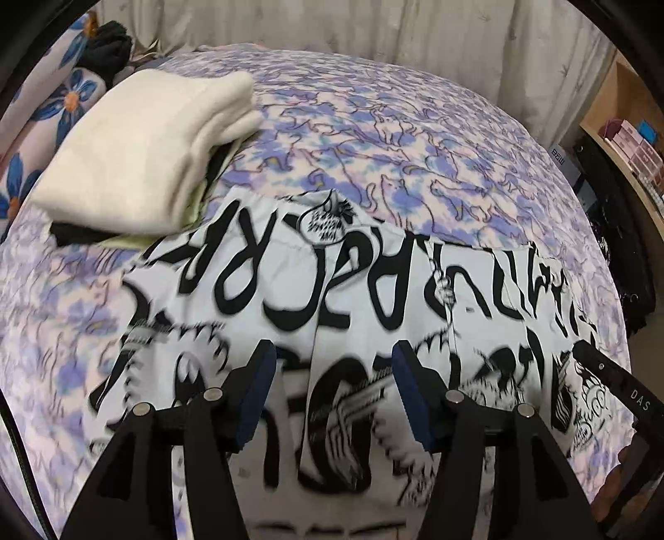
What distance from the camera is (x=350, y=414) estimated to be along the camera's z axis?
0.175m

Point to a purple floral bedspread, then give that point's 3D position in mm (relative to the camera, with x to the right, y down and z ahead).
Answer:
(415, 137), at (158, -267, 404)

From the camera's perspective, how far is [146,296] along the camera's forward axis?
189mm

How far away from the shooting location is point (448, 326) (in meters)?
0.200

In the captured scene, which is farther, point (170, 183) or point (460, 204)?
point (460, 204)

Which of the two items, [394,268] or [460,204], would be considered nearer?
[394,268]

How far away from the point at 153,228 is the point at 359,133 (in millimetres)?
341

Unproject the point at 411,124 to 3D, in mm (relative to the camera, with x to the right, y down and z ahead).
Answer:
(161, -313, 424)

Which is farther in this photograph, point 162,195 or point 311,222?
point 311,222

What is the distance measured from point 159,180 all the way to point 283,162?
0.570ft

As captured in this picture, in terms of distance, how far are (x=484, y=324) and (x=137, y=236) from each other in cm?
37.7

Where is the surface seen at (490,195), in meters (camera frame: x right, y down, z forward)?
(0.282, -0.153, 0.370)

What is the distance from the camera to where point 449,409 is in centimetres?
6.7

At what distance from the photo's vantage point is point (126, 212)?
0.187 meters

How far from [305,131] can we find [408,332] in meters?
0.335

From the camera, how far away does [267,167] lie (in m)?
0.310

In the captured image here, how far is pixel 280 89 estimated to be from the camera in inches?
16.72

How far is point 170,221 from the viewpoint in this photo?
0.203m
